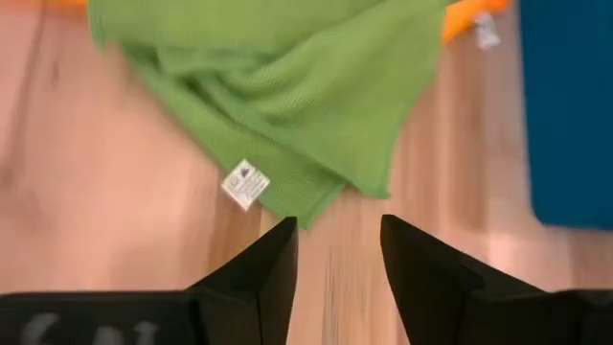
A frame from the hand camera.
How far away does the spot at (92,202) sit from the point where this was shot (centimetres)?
About 16.2 cm from the camera.
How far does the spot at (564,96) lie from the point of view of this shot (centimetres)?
Close to 22.7 cm.
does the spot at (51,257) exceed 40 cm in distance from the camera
no
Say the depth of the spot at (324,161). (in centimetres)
19.2 cm from the camera.
